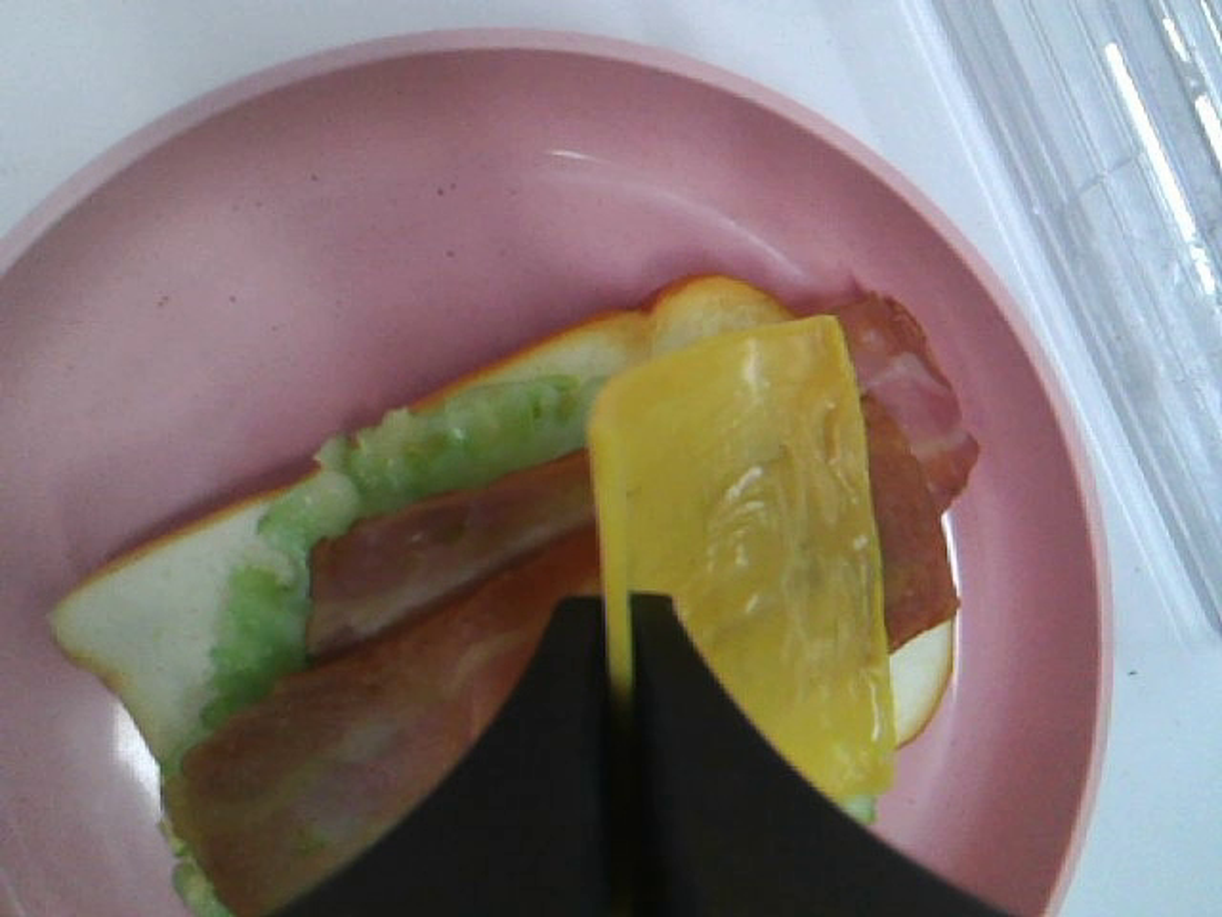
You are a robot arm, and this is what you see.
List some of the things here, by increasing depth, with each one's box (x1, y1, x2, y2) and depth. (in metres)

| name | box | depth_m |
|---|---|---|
| bacon slice | [164, 527, 598, 917] | 0.139 |
| bread slice | [52, 277, 955, 762] | 0.141 |
| bacon slice | [307, 451, 594, 655] | 0.142 |
| bacon slice | [861, 395, 959, 651] | 0.162 |
| pink plate | [0, 31, 1109, 917] | 0.164 |
| bacon slice | [832, 294, 980, 512] | 0.177 |
| clear plastic container | [934, 0, 1222, 632] | 0.214 |

